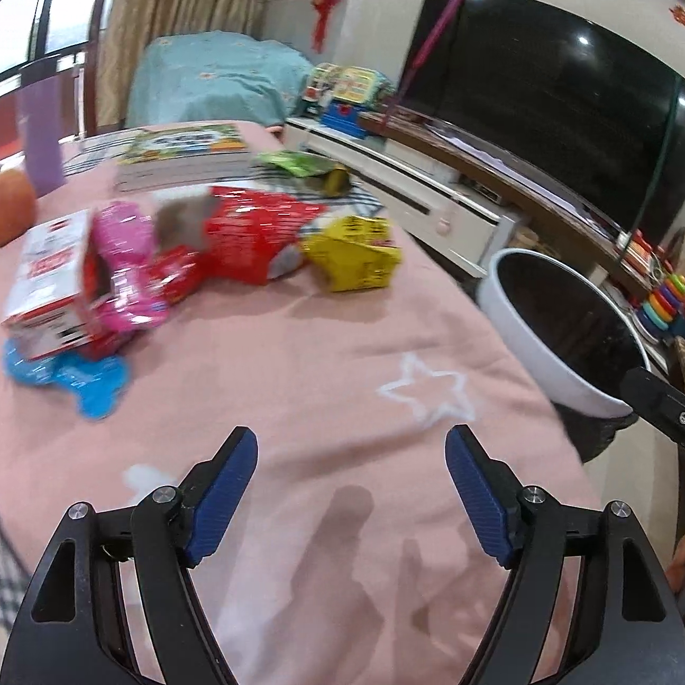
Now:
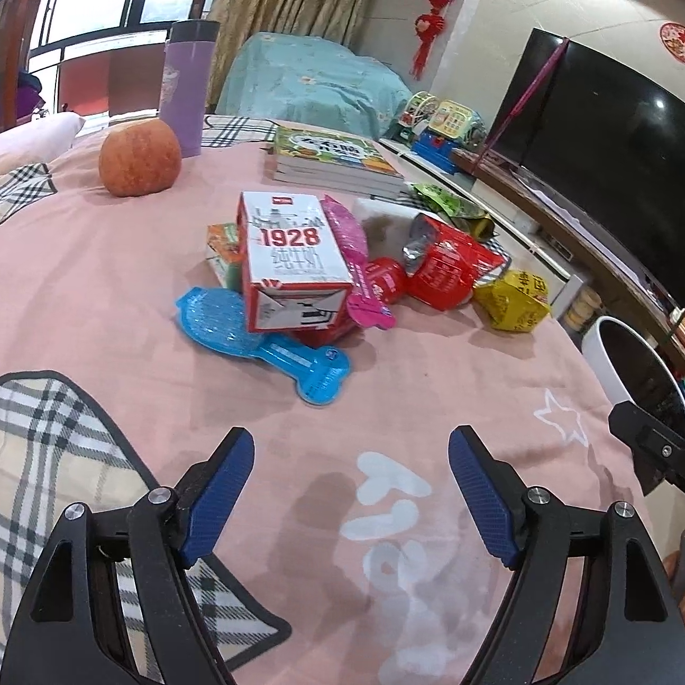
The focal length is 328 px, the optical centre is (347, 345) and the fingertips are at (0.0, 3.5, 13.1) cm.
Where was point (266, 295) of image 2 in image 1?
[19, 328]
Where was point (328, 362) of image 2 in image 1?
[107, 374]
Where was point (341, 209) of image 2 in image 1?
[130, 210]
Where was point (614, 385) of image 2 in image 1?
[515, 332]
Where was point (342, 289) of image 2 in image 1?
[68, 305]
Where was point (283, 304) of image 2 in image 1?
[37, 330]
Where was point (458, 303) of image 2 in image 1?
[271, 273]
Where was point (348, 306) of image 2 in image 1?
[102, 314]
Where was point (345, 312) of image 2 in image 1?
[101, 321]
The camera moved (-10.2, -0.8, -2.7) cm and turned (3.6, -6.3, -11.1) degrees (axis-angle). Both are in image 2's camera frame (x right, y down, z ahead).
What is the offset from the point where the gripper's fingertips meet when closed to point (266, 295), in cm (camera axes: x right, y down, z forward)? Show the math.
In image 1: (19, 328)
Lens distortion: too large to triangulate
Depth by eye ≈ 13.6 cm
Right of the camera = (x - centre x) * depth / focal length = (266 - 347) * 13.6 / 328 = -3.4 cm
Down from the camera = (y - centre y) * depth / focal length = (295 - 345) * 13.6 / 328 = -2.1 cm
From the fingertips = (right, down, depth) - fingertips = (-3.4, -2.1, 13.6) - (0.0, 3.5, 13.1) = (-3.4, -5.6, 0.5) cm
If I closed now, would that point be between the fingertips? no
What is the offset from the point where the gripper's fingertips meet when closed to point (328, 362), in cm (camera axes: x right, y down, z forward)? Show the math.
In image 1: (107, 374)
Lens distortion: too large to triangulate
Depth by eye ≈ 17.8 cm
Right of the camera = (x - centre x) * depth / focal length = (328 - 347) * 17.8 / 328 = -1.0 cm
Down from the camera = (y - centre y) * depth / focal length = (362 - 345) * 17.8 / 328 = 0.9 cm
From the fingertips = (right, down, depth) - fingertips = (-1.0, 0.9, 17.8) - (0.0, 3.5, 13.1) = (-1.0, -2.6, 4.7) cm
If I closed now, would that point be between the fingertips? no
